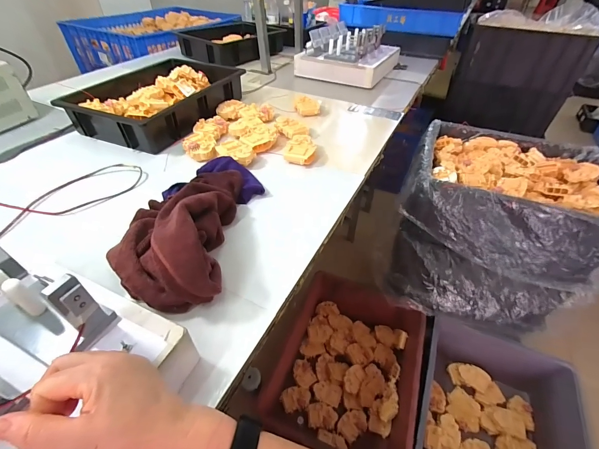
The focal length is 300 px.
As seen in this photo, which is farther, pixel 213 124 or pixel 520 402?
pixel 520 402

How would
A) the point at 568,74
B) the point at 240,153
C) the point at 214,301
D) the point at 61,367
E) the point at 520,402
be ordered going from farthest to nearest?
the point at 568,74, the point at 520,402, the point at 240,153, the point at 214,301, the point at 61,367

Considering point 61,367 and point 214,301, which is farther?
point 214,301

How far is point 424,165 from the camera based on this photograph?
845 millimetres

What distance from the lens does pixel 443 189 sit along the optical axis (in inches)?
30.71

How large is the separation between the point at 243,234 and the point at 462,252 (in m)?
0.618

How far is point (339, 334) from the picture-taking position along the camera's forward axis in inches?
43.00

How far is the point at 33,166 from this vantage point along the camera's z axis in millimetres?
800

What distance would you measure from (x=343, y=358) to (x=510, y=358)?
544 millimetres

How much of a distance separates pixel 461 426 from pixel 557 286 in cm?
52.2

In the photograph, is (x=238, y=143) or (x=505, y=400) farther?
(x=505, y=400)

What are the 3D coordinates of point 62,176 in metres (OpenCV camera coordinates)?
(-0.714, -0.145, 0.890)

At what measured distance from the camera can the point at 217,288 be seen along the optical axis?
40.1 cm

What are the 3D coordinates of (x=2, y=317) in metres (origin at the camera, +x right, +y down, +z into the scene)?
(-0.318, 0.099, 0.317)

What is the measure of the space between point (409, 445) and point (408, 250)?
541 millimetres

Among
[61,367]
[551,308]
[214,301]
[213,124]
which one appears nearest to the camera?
[61,367]

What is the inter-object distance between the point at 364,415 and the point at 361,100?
1.081 meters

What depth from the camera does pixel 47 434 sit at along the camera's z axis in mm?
204

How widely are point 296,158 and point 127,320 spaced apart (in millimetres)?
471

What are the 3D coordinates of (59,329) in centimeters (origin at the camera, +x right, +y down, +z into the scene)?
(-27.2, 11.9, 33.6)

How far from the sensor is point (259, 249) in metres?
0.510

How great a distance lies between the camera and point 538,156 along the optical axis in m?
0.947

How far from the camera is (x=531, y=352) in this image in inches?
36.78
